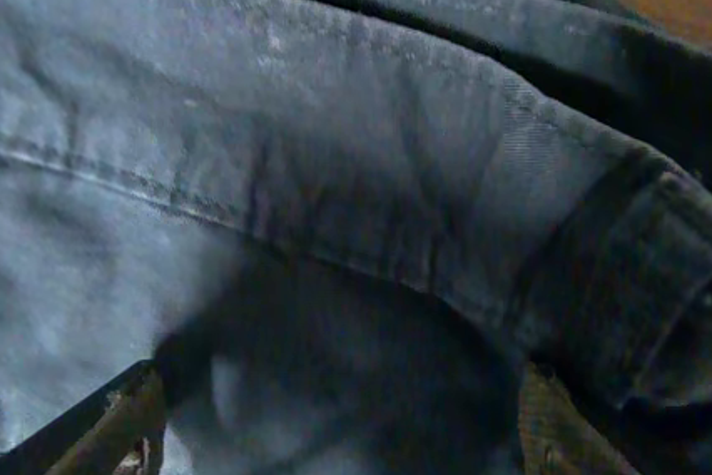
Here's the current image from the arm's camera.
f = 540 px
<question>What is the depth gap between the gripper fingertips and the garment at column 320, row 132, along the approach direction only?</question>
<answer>1.0 inches</answer>
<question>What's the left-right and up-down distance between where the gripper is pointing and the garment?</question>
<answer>left: 0.1 inches / up: 1.6 inches</answer>
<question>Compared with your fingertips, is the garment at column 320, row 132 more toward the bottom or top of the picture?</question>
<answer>top</answer>
